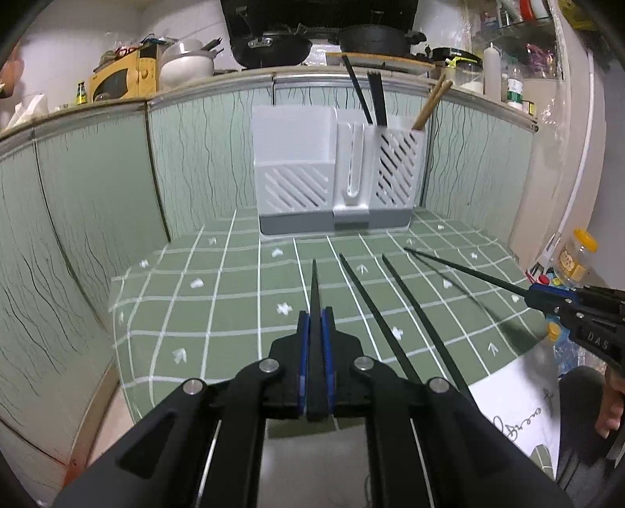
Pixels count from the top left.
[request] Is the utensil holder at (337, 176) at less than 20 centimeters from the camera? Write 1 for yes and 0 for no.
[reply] 0
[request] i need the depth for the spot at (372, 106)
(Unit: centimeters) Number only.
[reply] 56.7
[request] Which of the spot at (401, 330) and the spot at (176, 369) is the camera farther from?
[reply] spot at (401, 330)
